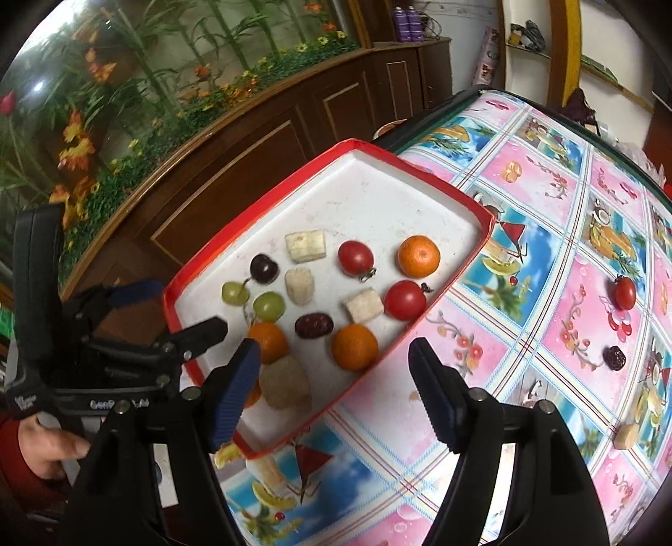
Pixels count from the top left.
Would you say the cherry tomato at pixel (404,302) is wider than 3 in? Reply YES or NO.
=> NO
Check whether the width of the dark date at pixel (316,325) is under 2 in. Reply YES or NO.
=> YES
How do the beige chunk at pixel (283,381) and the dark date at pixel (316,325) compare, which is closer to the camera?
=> The beige chunk
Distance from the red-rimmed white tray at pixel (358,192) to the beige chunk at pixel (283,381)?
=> 8 in
